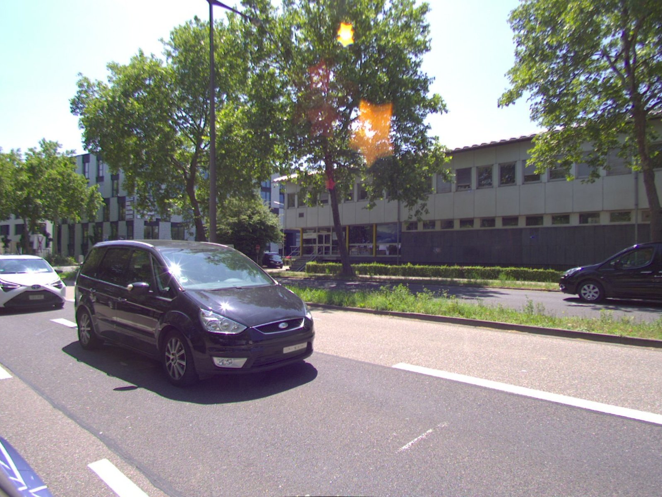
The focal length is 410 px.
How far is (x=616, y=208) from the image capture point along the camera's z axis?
2276 centimetres

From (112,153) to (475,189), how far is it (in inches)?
959

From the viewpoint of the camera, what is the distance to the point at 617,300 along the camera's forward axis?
447 inches

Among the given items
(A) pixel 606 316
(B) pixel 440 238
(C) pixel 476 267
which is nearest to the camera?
(A) pixel 606 316

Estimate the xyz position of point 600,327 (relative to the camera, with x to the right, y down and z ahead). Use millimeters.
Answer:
(4750, 1354, 7268)

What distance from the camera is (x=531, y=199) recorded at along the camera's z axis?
25.7 m

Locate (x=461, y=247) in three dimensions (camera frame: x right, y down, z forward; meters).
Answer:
(9.31, -0.07, 29.25)

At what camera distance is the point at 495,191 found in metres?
27.3

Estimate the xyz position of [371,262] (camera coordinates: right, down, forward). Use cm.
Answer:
(340, 112, 3475)

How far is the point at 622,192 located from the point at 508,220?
7.47m

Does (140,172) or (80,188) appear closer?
(140,172)

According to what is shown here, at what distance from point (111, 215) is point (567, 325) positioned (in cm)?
7105

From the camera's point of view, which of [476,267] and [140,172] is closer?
[476,267]

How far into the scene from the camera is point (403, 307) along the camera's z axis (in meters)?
9.70

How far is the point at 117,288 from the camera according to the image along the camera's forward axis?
5.50 m

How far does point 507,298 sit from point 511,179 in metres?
19.9

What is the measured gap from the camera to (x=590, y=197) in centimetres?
2356

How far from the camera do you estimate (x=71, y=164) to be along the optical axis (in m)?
61.1

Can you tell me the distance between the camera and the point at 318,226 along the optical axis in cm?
3826

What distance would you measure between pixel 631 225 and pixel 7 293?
2788 cm

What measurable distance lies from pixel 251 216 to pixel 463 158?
24.8 meters

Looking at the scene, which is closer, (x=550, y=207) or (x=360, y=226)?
(x=550, y=207)

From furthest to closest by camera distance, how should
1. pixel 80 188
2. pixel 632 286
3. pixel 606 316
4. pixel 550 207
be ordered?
1. pixel 80 188
2. pixel 550 207
3. pixel 632 286
4. pixel 606 316
